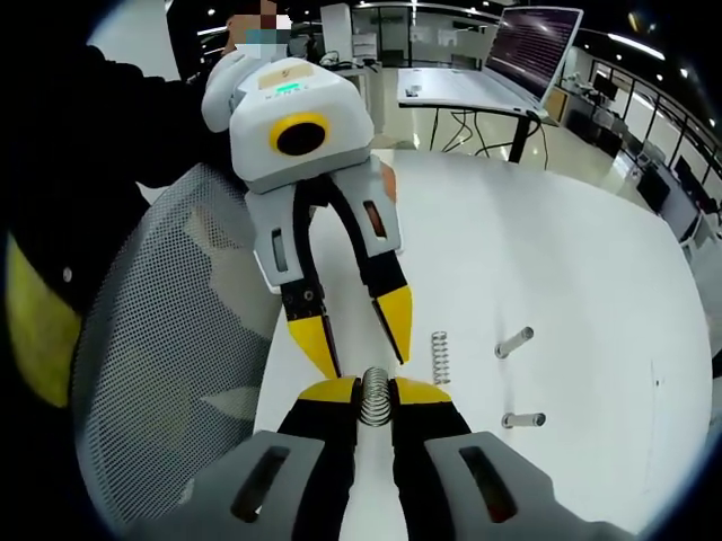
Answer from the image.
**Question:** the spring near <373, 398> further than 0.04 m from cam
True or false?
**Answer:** True.

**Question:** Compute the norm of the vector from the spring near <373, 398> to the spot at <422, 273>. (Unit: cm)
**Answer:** It comes to 19.0 cm.

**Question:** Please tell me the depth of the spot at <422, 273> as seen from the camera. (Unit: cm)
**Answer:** Estimated at 27.5 cm.

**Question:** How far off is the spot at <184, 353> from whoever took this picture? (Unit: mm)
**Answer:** 168 mm or so.

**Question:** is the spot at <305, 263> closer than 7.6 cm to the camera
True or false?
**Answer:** False.

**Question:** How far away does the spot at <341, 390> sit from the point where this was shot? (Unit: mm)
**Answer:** It's roughly 95 mm from the lens.

